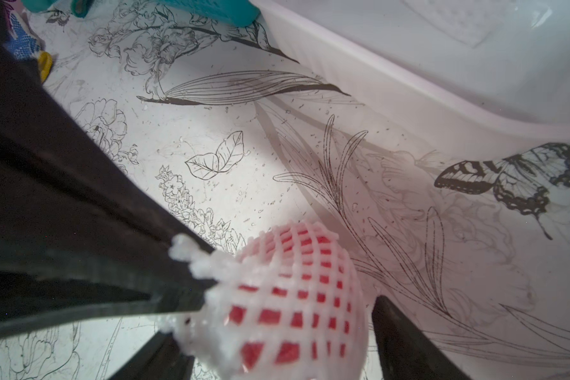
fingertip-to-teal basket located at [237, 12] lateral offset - 5 centimeters to the left
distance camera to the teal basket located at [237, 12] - 21 centimeters
